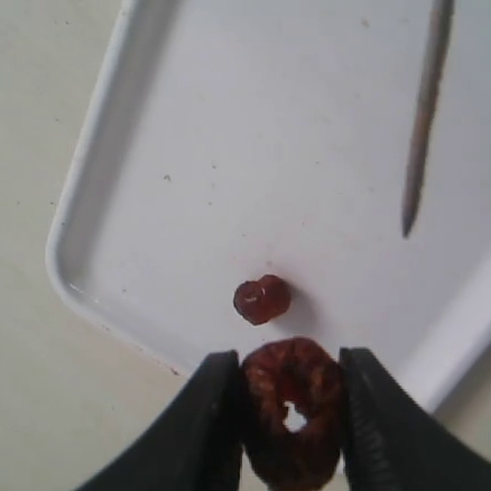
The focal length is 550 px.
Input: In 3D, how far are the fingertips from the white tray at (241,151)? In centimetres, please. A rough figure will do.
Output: The white tray at (241,151) lies roughly 14 centimetres from the fingertips.
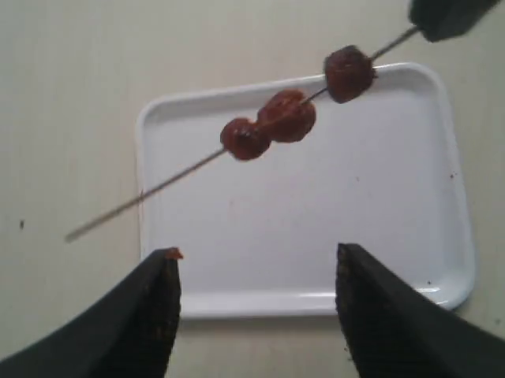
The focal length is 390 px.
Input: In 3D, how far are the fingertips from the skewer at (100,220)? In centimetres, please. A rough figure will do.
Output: The skewer at (100,220) lies roughly 26 centimetres from the fingertips.
